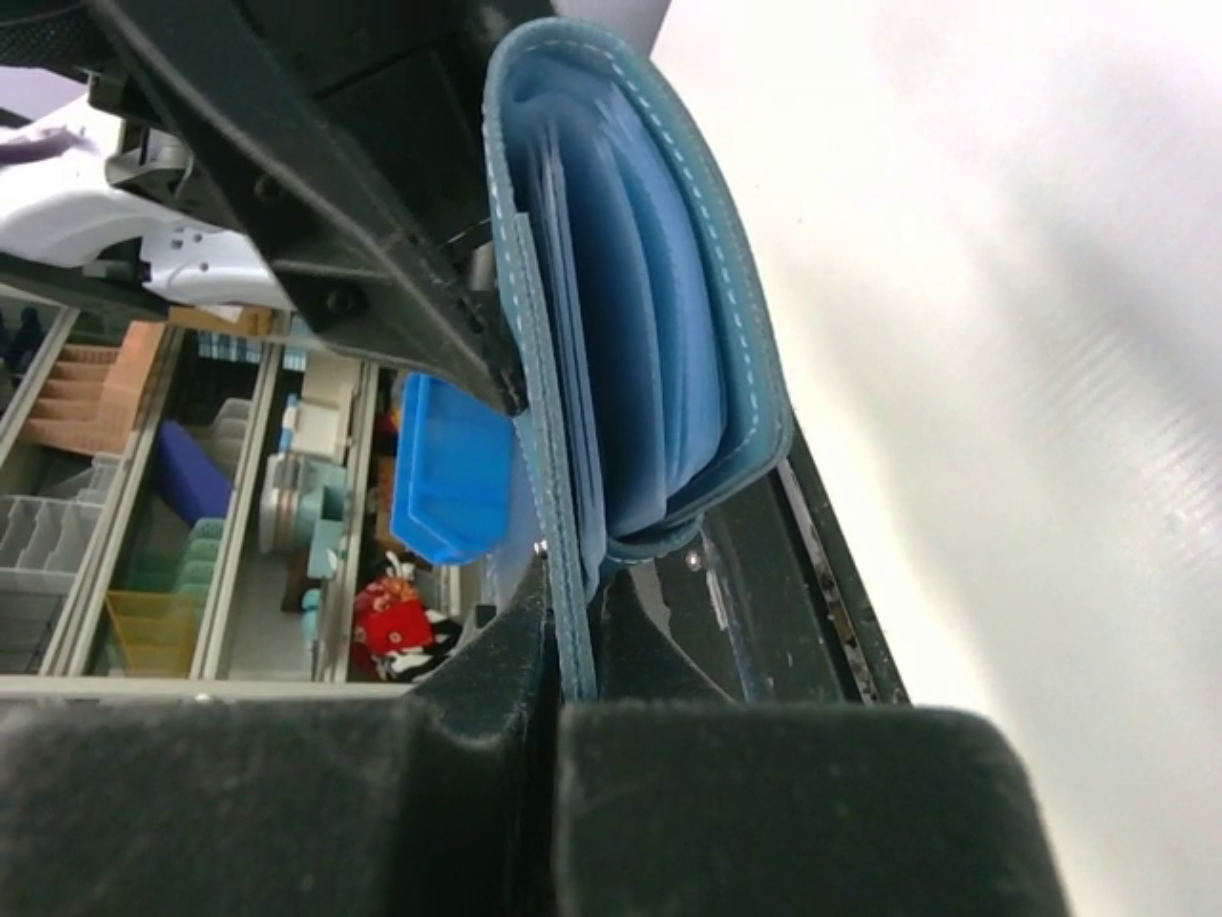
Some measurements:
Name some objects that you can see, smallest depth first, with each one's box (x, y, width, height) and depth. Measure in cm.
1. blue plastic tray: [390, 374, 124, 190], 84.3 cm
2. clear plastic bin: [0, 594, 63, 80], 199.8 cm
3. yellow plastic bin: [105, 592, 99, 86], 206.0 cm
4. clear plastic bin: [0, 497, 99, 99], 212.9 cm
5. red cloth item: [353, 575, 82, 82], 215.0 cm
6. clear plastic bin: [44, 455, 76, 49], 226.8 cm
7. blue plastic tray: [155, 420, 76, 105], 236.9 cm

